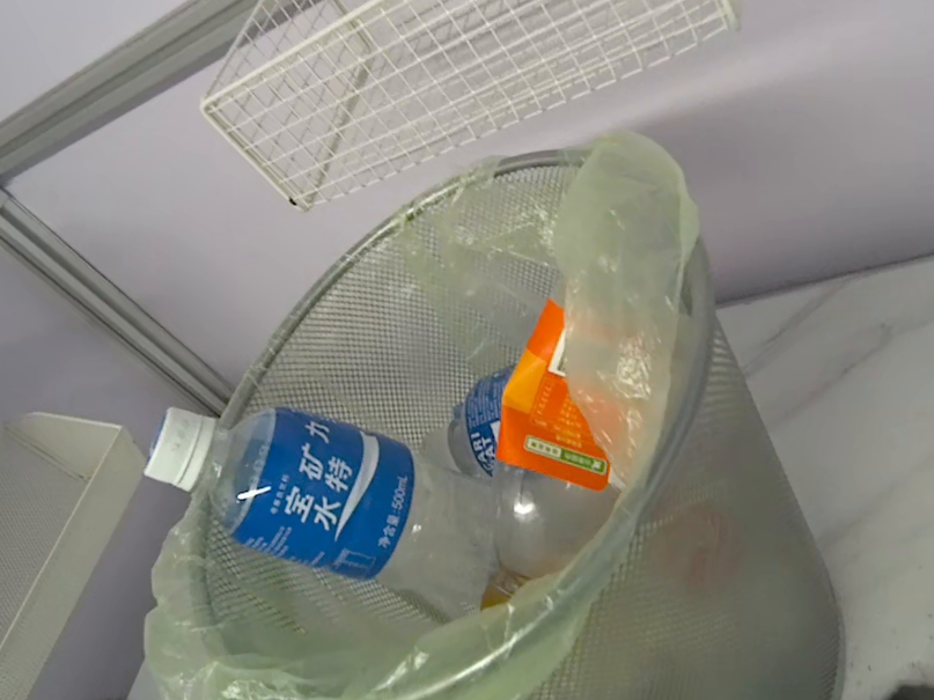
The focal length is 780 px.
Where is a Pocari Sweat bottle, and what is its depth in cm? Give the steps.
Location: (330, 498)
Edges: (159, 436), (495, 555)
Apparent size = sqrt((495 - 159)**2 + (555 - 436)**2) = 356 px
Physical size ~ 17.0 cm
Distance from the camera = focal length * physical size / apparent size = 780 * 17.0 / 356 = 37.2 cm
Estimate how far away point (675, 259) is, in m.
0.296
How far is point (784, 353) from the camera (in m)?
0.597
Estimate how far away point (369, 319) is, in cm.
45.6
